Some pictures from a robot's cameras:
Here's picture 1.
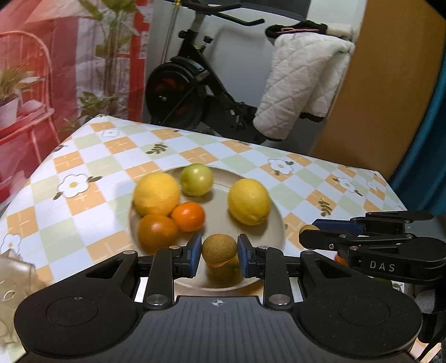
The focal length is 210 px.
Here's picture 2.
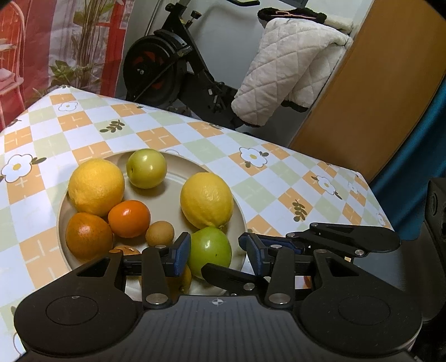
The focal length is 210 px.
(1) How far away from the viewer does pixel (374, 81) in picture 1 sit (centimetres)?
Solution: Pixel (374, 81) in picture 1 sits about 43.8 cm away.
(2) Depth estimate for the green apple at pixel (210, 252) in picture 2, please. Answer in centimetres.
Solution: Close to 16.2 cm.
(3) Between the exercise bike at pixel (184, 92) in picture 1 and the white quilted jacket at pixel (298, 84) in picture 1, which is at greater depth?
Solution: The exercise bike is further.
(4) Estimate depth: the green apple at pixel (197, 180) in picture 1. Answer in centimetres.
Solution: Estimated at 27.4 cm.
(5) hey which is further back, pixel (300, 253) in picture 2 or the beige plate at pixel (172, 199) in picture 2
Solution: The beige plate at pixel (172, 199) in picture 2 is further.
